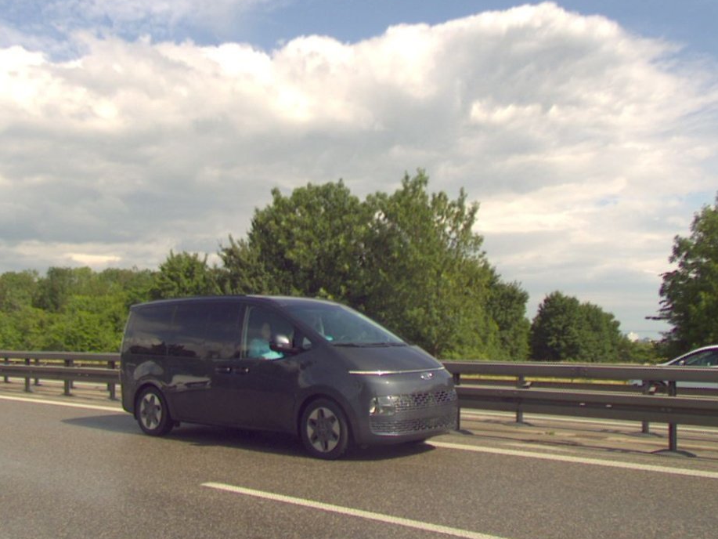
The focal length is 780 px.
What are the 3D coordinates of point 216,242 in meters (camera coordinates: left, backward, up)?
(9.93, -53.53, 1.82)

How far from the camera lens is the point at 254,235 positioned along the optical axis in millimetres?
52848

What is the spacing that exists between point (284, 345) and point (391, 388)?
241 centimetres

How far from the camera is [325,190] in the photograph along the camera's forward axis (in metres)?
50.6

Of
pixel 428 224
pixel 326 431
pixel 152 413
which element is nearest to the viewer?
pixel 326 431

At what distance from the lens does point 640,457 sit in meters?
8.99

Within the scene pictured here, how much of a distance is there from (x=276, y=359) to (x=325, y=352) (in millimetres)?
618

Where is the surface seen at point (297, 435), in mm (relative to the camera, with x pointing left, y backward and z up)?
(736, -9051, -1891)

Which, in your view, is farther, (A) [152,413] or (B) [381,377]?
(A) [152,413]

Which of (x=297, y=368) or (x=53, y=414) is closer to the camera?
(x=297, y=368)

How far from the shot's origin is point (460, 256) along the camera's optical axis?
46737 mm

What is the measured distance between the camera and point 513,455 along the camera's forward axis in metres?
9.25

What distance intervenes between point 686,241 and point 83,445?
103 ft

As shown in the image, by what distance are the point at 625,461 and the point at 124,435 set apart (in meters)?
6.66

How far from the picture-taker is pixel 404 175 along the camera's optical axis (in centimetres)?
4465

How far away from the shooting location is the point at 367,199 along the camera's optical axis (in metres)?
47.1

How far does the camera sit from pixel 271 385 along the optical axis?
9.34 metres

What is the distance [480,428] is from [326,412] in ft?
14.0

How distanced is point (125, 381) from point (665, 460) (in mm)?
7184

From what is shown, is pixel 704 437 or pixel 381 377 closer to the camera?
pixel 381 377

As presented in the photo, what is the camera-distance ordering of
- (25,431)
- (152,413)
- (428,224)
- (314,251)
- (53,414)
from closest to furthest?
(152,413) → (25,431) → (53,414) → (428,224) → (314,251)

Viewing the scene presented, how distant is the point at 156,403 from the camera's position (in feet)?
35.4

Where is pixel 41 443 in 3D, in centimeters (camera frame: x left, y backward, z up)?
(432, -1015, -229)
